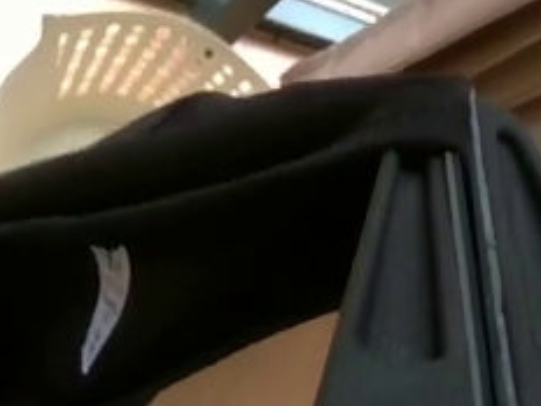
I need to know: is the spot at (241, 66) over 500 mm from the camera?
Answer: Yep
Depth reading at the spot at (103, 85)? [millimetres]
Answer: I'd say 1184 mm.
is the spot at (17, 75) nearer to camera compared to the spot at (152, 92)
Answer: Yep
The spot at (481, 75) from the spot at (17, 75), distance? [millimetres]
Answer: The distance is about 569 mm.
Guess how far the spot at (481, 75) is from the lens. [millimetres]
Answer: Approximately 965 mm.
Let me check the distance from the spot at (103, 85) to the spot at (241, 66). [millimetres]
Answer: My estimate is 241 mm.
